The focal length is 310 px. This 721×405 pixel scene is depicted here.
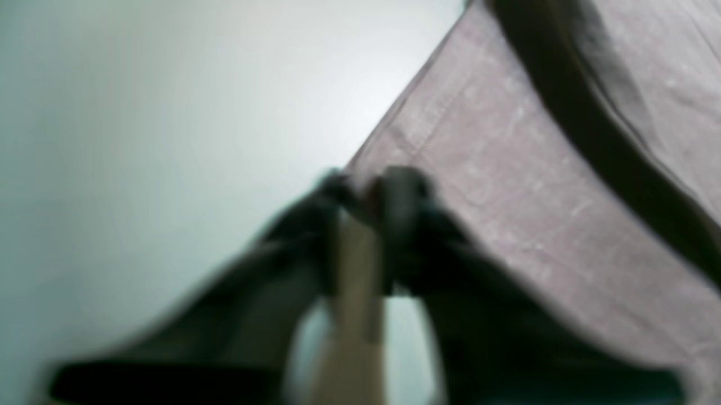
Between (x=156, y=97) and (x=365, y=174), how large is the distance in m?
0.080

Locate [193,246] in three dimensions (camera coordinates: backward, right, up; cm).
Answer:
(-10.3, -5.8, -1.4)

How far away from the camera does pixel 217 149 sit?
0.110m

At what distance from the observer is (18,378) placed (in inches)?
3.43

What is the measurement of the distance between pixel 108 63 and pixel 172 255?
7.3 cm

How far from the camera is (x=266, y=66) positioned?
0.119 m

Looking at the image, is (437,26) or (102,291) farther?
(437,26)

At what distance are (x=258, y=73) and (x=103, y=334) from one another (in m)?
0.102

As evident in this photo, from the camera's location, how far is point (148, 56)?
11.1 centimetres

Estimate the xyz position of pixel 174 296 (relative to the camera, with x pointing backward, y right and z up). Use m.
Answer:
(-0.099, -0.063, -0.030)

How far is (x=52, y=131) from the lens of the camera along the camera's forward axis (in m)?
0.100

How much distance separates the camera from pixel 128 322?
0.313 ft

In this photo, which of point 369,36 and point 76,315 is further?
point 369,36

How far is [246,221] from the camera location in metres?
0.108

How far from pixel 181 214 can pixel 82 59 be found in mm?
66

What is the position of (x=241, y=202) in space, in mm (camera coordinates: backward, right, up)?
(-108, -44, 1)

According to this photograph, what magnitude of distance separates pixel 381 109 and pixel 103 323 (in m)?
0.121

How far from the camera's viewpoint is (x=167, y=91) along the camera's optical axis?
4.33 inches

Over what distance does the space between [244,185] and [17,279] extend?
0.072 m

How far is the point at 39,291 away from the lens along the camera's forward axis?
0.092m
